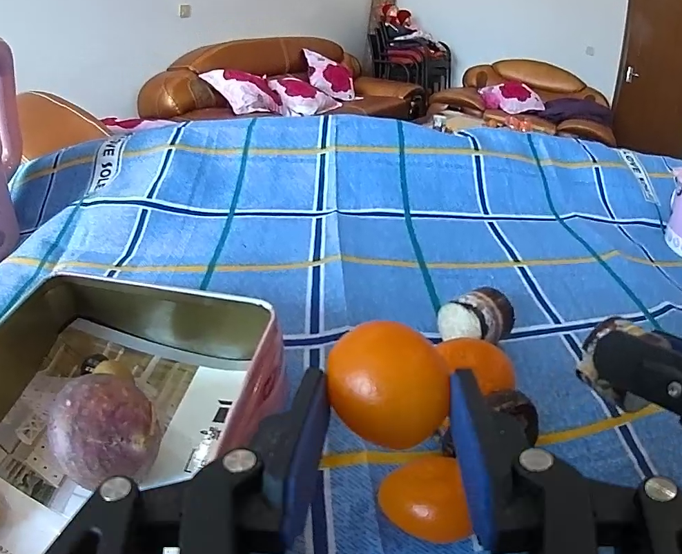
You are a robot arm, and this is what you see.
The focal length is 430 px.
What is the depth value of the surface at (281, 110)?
227.5 centimeters
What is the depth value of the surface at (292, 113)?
233.9 centimeters
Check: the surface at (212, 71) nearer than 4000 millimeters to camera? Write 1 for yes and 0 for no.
1
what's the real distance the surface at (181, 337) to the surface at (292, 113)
235.1 centimeters
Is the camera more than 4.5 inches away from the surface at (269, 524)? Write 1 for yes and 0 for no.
0
